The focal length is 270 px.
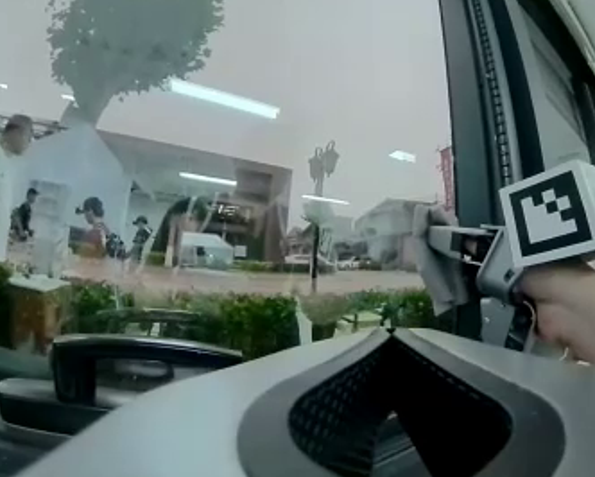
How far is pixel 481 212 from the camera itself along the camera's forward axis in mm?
279

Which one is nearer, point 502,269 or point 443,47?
point 502,269

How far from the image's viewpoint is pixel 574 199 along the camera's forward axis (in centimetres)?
11.0

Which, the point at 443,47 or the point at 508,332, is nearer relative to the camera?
the point at 508,332

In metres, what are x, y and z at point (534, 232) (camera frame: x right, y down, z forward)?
(0.155, 0.000, 0.135)

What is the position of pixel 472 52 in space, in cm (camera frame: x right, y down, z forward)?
(24.3, -27.7, 28.4)

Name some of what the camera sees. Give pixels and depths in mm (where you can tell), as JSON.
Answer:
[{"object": "glass", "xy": [165, 108]}, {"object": "cloth", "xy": [432, 259], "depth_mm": 257}, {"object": "black handle", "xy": [103, 364]}]

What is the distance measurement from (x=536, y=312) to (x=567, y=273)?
1.63 inches

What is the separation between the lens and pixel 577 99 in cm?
105.9

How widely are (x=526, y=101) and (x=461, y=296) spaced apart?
10.96 inches

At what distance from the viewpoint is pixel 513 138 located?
0.811 feet

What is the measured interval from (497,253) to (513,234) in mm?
22

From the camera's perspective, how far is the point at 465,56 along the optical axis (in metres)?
0.296

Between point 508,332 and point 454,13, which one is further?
point 454,13

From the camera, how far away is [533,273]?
143 mm

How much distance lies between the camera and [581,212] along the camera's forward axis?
106 millimetres

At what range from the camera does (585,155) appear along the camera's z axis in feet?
3.352

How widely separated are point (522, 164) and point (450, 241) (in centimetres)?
16.3
